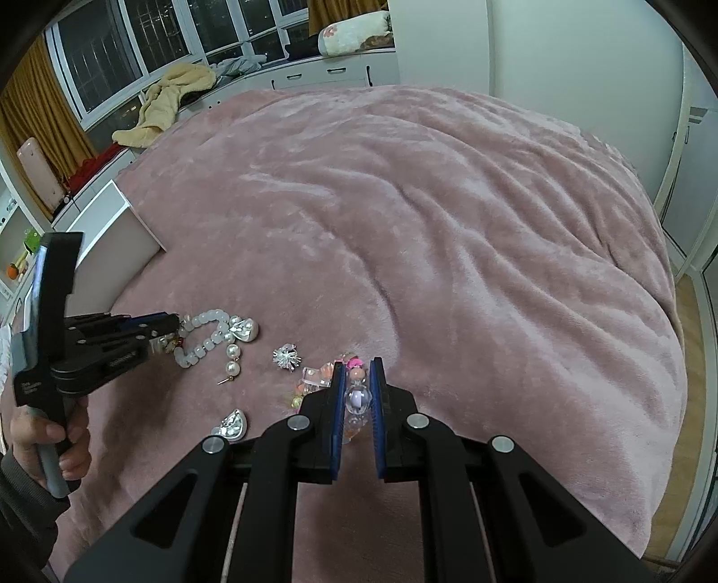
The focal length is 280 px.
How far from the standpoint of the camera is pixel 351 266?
0.745 feet

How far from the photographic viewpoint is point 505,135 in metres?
0.28

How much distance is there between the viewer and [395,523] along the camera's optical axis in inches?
4.12

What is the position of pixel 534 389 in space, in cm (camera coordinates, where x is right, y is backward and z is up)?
(9.6, -12.4, -5.0)

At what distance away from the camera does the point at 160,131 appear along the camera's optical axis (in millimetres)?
1158

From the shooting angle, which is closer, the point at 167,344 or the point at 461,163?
the point at 167,344

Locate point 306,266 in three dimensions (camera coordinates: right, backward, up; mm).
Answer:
(-46, -232, 28)

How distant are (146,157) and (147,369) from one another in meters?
0.64

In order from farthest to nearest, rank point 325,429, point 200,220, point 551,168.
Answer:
point 200,220, point 551,168, point 325,429

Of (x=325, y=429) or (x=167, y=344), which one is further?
(x=167, y=344)

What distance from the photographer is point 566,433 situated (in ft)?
0.34

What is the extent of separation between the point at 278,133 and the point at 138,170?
15.71 inches

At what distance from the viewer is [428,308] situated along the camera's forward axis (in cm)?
18.3

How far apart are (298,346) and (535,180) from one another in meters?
0.28

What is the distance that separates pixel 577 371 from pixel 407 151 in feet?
0.94

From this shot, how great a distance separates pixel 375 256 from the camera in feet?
0.74

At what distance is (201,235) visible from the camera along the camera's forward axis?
0.31 meters

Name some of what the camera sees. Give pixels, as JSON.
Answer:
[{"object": "white bracelet", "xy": [204, 334]}, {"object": "colourful bead bracelet", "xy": [358, 399]}]
